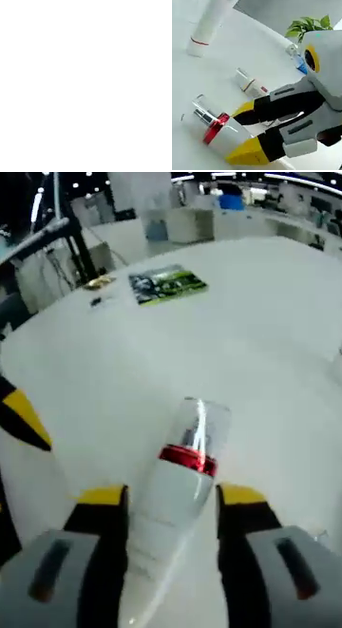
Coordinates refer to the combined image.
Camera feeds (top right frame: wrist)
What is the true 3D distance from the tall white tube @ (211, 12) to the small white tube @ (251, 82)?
about 6.4 in

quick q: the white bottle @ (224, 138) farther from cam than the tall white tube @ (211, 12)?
no

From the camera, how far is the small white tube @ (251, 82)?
about 13.1 in

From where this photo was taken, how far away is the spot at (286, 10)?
about 107.2 in

